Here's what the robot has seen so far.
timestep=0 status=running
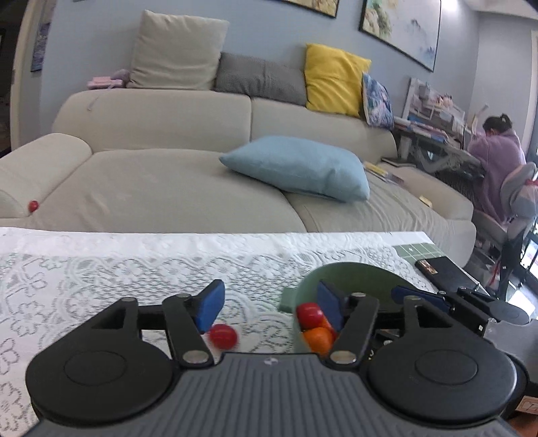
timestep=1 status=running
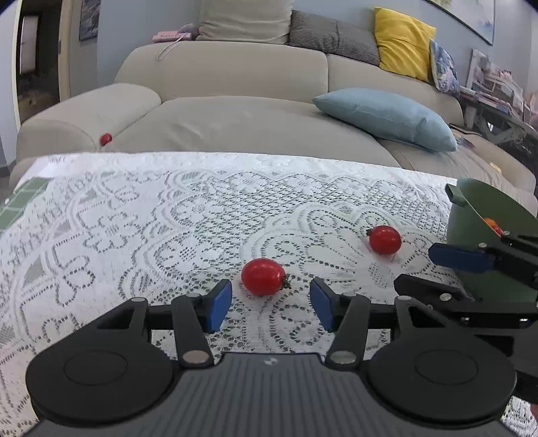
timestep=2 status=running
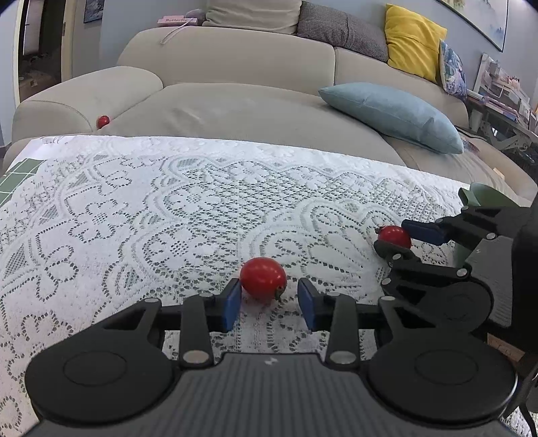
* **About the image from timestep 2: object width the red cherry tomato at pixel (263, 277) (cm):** 3
